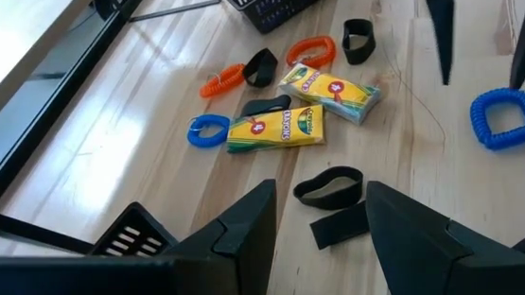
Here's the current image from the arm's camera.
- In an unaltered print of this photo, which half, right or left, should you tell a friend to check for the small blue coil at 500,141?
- right
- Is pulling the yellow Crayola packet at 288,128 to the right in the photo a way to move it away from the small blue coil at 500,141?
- no
